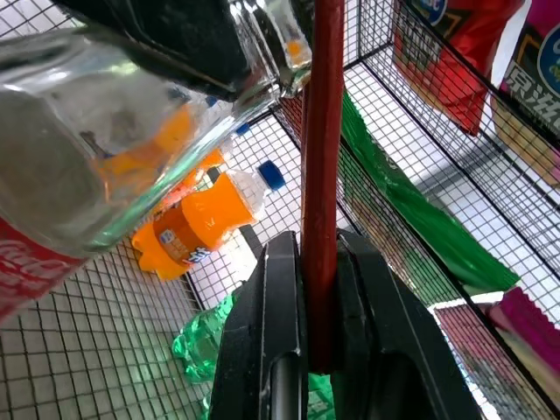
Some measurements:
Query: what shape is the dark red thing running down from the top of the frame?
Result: It's long, straight and narrow, like a stick or bar.
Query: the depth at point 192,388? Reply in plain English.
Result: 11.6 inches or so.
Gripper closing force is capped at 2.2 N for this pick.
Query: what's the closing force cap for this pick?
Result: The closing force is capped at 2.2 N.
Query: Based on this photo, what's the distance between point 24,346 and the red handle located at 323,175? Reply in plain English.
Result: ~7.6 inches
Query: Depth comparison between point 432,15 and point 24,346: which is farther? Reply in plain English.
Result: My answer is point 432,15.
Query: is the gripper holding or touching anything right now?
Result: The black fingers look to be on a long dark red stick-like object.
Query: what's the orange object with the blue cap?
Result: a plastic drink bottle
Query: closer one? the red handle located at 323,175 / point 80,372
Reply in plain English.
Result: The red handle located at 323,175 sits closer.
